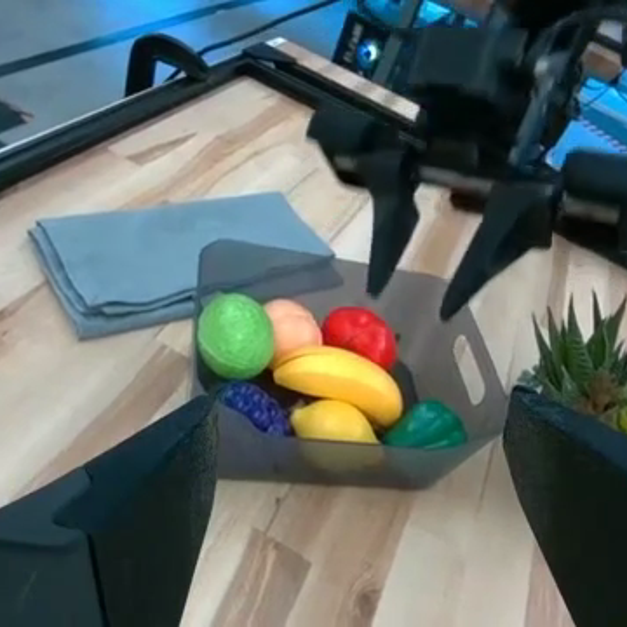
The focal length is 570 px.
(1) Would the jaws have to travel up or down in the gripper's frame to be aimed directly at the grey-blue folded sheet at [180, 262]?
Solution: down
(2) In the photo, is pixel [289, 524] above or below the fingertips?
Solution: below
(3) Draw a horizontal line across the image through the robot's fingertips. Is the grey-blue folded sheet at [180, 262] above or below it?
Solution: above
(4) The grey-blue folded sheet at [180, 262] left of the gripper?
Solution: yep
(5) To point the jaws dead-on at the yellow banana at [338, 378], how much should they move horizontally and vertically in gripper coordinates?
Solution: right 0.9 centimetres, then down 10.2 centimetres
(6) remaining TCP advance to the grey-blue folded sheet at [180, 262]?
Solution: 34.6 centimetres
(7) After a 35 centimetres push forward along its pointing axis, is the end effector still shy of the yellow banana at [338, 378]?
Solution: nope
